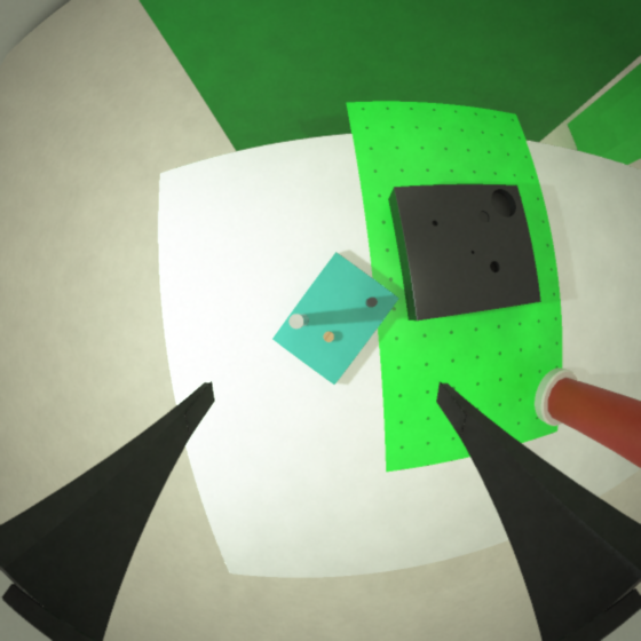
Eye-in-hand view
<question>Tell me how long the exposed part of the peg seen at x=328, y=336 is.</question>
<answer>About 0.7cm</answer>
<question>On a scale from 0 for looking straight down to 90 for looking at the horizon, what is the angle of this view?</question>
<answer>About 3 deg</answer>
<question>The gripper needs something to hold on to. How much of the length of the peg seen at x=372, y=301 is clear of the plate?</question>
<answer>About 2.2cm</answer>
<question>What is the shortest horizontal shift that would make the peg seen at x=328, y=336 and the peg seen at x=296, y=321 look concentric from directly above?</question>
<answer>About 3.7cm</answer>
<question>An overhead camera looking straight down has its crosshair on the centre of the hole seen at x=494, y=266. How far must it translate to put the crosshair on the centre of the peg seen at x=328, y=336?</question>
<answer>About 22.4cm</answer>
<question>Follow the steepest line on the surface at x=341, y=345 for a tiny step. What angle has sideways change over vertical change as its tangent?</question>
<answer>About 90 deg</answer>
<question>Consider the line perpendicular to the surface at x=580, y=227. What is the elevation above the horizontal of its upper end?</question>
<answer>About 90 deg</answer>
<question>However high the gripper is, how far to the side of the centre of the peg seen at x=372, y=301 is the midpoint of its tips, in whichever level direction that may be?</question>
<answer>About 7.0cm</answer>
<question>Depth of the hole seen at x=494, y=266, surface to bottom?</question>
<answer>About 1.3cm</answer>
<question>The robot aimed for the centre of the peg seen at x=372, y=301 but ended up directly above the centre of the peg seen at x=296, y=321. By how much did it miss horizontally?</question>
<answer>About 8.5cm</answer>
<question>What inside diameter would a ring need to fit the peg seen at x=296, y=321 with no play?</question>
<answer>About 1.5cm</answer>
